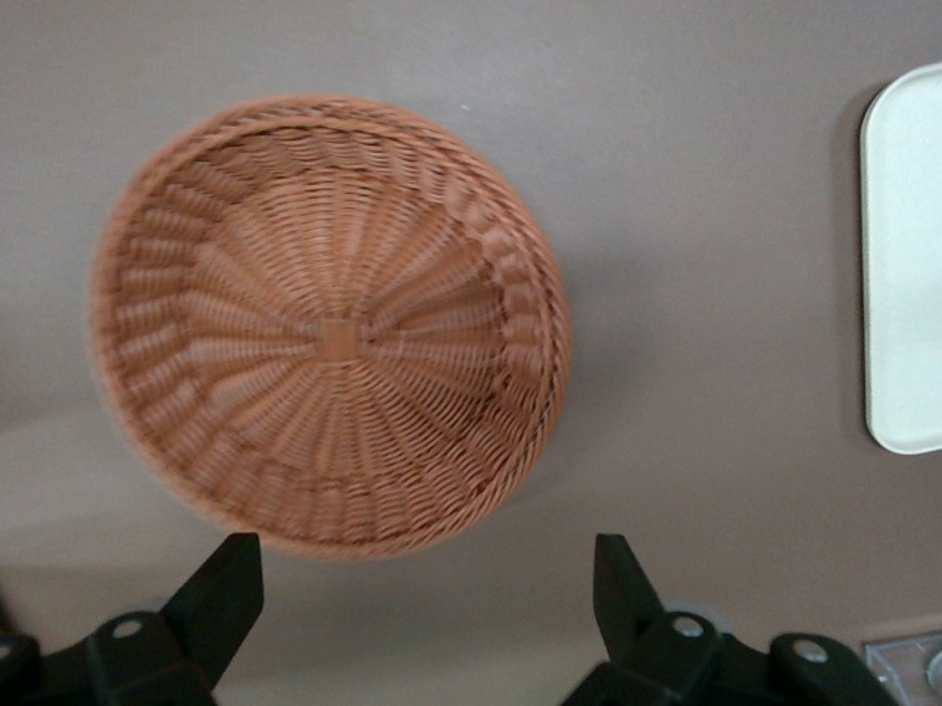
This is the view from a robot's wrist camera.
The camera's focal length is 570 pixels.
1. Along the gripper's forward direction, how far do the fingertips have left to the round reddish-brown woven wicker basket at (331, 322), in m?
0.230 metres
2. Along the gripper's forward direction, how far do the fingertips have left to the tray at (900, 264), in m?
0.240 metres
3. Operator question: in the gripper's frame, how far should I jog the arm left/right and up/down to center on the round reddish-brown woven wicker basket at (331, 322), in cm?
8.3 centimetres to the left and 4.0 centimetres up
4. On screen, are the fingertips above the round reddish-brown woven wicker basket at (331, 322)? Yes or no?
no
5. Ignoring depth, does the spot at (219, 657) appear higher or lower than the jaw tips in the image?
lower
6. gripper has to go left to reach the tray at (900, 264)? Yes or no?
no
